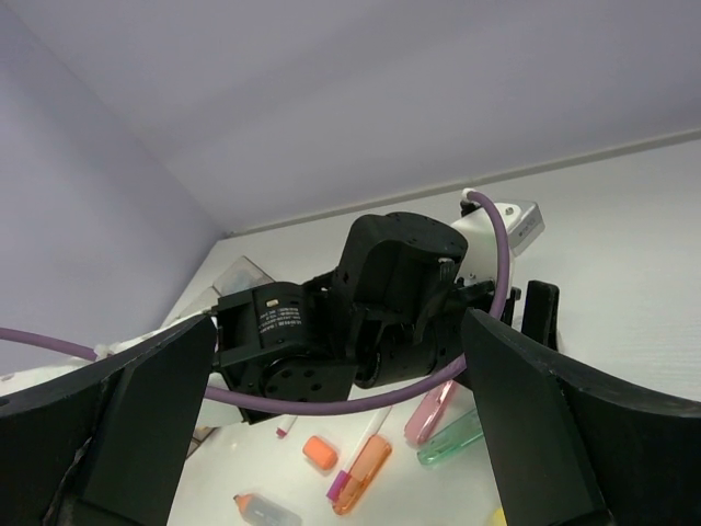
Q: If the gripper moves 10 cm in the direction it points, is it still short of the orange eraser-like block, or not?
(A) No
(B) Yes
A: A
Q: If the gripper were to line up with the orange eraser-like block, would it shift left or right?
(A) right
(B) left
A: B
